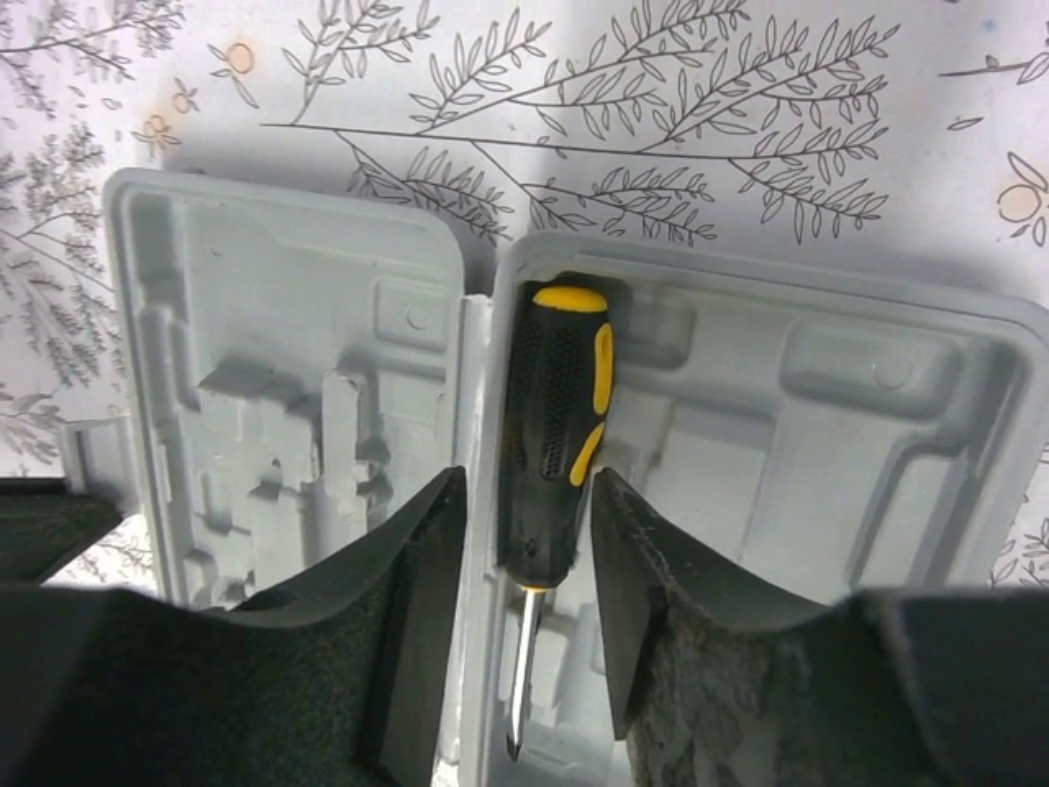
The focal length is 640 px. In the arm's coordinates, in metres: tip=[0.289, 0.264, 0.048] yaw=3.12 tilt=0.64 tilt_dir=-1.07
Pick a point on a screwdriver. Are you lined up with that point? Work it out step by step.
Screwdriver: pixel (559, 377)
Spot straight below the gripper: (548, 456)
Error right in the picture ~ 0.004 m
Error up in the picture ~ 0.021 m
Picture right, in the arm's axes = (cos(yaw), sin(yaw)) = (cos(3.12), sin(3.12)) = (-1.000, 0.022)
Picture up, in the arm's axes = (-sin(yaw), cos(yaw)) = (-0.022, -1.000)
Move = error right * picture right + error up * picture up = 0.004 * (-1.000, 0.022) + 0.021 * (-0.022, -1.000) = (-0.004, -0.021) m
Goal = tip + move = (0.289, 0.264) + (-0.004, -0.021) = (0.285, 0.243) m
Length of the move = sqrt((-0.004)**2 + (-0.021)**2) = 0.021 m
Lined up (within 0.02 m)? 0.021 >= 0.02, so no
